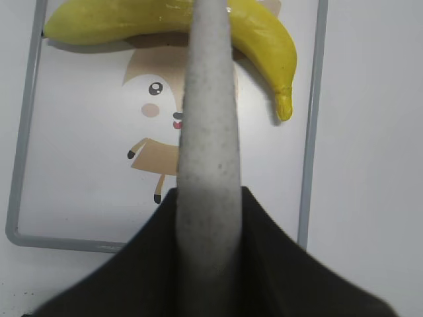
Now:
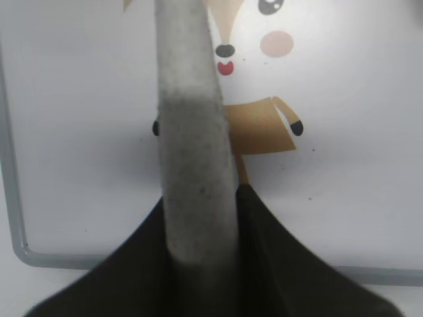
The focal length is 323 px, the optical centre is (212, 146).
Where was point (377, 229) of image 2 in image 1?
hidden
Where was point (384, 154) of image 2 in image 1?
[257, 182]
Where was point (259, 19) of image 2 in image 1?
hidden
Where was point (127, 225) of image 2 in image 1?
[98, 217]
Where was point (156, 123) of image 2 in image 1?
[131, 151]
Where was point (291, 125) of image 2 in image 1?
hidden
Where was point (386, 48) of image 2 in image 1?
[259, 127]
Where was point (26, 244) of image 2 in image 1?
[17, 228]
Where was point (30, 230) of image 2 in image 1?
[22, 217]
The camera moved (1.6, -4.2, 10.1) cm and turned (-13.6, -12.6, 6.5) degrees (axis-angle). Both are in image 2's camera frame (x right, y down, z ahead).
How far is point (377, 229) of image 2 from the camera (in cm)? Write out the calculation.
Match in image 1: hidden, so can't triangulate
Depth by eye ≈ 14.8 cm
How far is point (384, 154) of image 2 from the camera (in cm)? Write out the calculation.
Match in image 1: (257, 182)
Lens distortion: small
Corrected for the turn = (257, 182) rotated by (13.6, 12.6, -6.5) degrees = (333, 95)
Disparity in y = 95 - 154 = -59 px
Pixels from centre = 95 - 146 = -51 px
Depth = (focal length * move down - pixels from centre * move ahead) / disparity = (323 * (-4.2) - (-51) * 10.1) / (-59) = (-1356.6 - (-515.1)) / (-59) = -841.5 / (-59) = 14.3 cm
